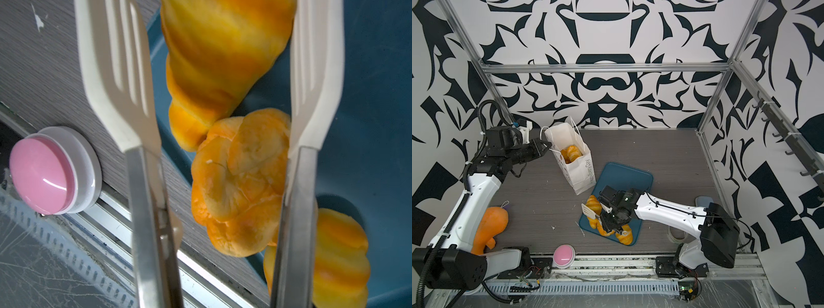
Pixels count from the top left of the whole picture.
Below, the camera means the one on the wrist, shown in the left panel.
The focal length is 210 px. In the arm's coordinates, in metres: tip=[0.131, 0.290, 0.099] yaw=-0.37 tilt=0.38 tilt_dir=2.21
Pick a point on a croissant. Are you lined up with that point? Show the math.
Croissant: at (224, 44)
Going straight down, the gripper lands at: (243, 244)
Offset right in the picture ≈ -0.014 m
Offset up in the picture ≈ 0.102 m
Picture right, in the arm's axes = (cos(yaw), sin(yaw)) = (cos(-0.37), sin(-0.37)) = (0.932, -0.362)
Picture up, in the arm's axes = (-sin(yaw), cos(yaw)) = (0.362, 0.932)
Move = offset right × picture right + offset up × picture up = -0.014 × (0.932, -0.362) + 0.102 × (0.362, 0.932) = (0.024, 0.100) m
Goal = tip + move = (0.131, 0.290) + (0.024, 0.100) = (0.155, 0.390) m
Distance to move = √(0.024² + 0.100²) = 0.103 m
Lined up (within 0.02 m)? 0.103 ≥ 0.02, so no
